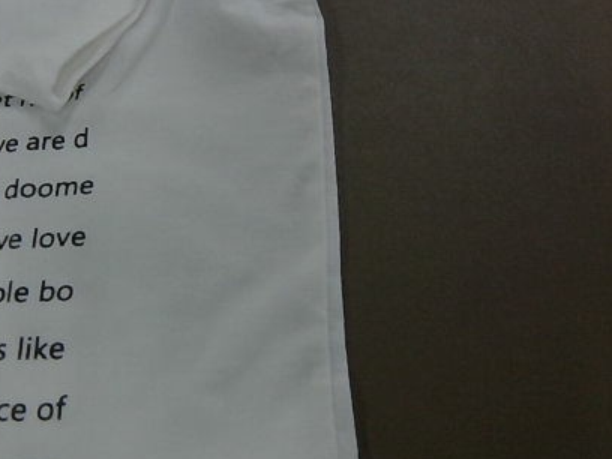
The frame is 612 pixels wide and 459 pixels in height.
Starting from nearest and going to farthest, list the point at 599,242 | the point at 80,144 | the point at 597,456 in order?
the point at 597,456, the point at 599,242, the point at 80,144

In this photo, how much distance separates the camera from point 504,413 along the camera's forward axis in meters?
0.242

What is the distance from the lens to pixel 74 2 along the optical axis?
31.4 cm

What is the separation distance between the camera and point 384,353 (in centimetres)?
25.3

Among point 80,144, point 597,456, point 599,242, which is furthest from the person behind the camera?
point 80,144

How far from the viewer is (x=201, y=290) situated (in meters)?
0.265

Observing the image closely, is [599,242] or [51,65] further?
[51,65]

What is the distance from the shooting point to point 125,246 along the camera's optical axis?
275 mm

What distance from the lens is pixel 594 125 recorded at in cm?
27.4

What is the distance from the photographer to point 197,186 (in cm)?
28.0

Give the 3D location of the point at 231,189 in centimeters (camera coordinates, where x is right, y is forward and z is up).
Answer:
(-3.0, 27.8, 1.6)

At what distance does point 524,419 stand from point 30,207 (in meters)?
0.206

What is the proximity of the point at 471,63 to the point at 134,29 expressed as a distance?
0.491 ft

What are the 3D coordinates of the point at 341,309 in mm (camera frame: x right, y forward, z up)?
(13, 258, -29)

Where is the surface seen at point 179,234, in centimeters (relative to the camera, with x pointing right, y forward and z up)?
(-5.0, 27.4, -0.2)

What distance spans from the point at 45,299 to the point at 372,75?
0.161m

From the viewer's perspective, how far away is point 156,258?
27.1 centimetres

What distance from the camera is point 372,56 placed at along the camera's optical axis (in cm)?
29.4

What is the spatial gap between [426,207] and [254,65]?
96 millimetres

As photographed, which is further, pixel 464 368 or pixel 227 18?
pixel 227 18

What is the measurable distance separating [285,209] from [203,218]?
0.109 feet

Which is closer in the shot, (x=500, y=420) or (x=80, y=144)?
(x=500, y=420)
